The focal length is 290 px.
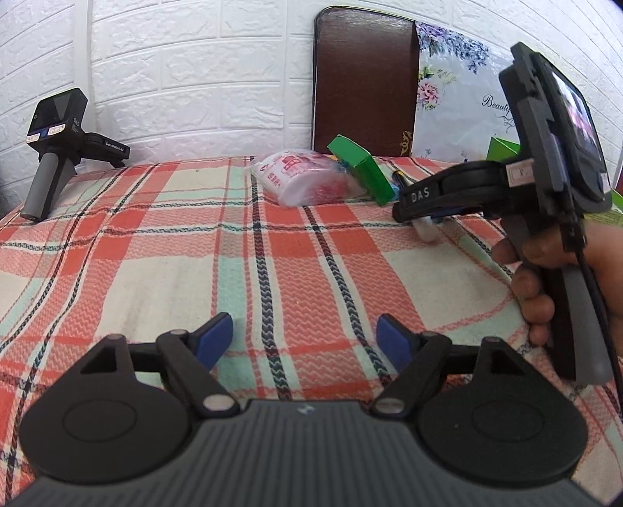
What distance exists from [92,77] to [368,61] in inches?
17.67

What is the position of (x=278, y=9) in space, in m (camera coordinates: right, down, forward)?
(-0.039, -0.362, 0.324)

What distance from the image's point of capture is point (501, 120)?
448mm

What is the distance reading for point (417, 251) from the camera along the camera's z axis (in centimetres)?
22.0

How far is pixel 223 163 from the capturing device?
0.380m

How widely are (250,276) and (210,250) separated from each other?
44 millimetres

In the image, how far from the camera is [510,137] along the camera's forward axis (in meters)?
0.471

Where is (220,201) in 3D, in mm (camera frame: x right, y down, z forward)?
(-84, -50, 281)

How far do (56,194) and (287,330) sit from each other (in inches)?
14.06

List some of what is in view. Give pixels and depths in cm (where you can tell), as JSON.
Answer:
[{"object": "green box", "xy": [362, 172], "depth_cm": 24.8}, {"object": "white cap", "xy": [426, 230], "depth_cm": 23.3}, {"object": "handle", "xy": [55, 148]}]

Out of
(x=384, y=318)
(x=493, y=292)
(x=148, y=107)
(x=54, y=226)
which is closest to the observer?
(x=384, y=318)

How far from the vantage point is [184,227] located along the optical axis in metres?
0.236

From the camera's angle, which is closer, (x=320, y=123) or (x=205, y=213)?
(x=205, y=213)

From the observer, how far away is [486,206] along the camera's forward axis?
5.82 inches

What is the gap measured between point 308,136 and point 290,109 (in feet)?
0.179

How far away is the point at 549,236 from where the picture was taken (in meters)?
0.112

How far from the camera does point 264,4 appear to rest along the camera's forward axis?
1.038 ft

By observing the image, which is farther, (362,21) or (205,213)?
(362,21)
